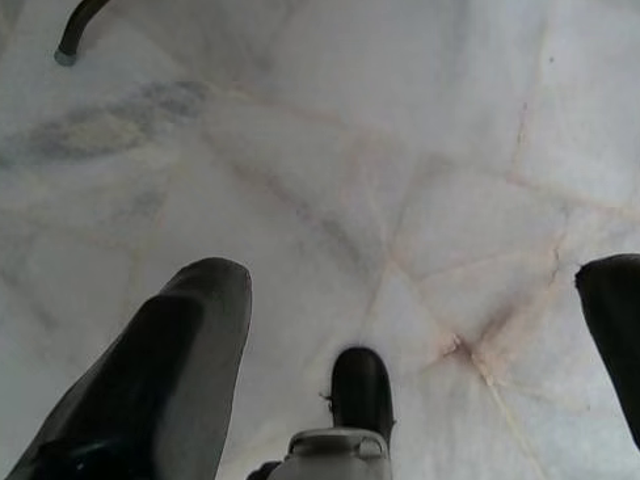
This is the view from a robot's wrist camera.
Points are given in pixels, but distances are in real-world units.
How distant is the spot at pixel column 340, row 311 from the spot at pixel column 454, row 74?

33.9 centimetres

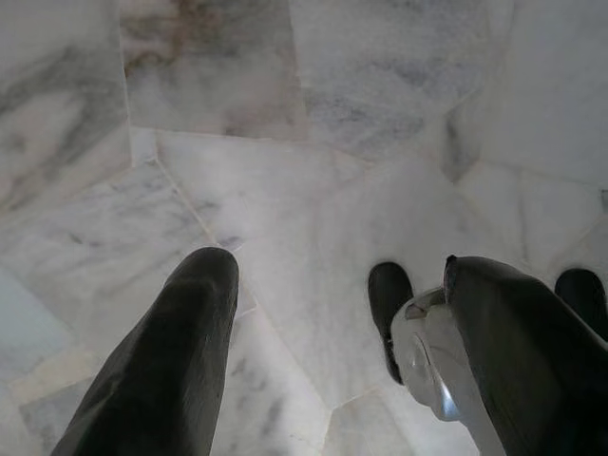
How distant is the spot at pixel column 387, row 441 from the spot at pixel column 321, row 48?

66.8 centimetres

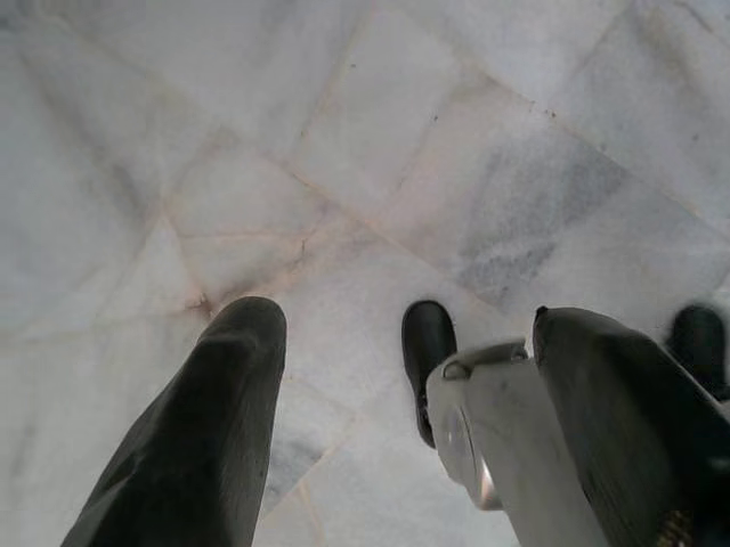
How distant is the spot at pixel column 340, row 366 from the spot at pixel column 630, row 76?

55.0 centimetres

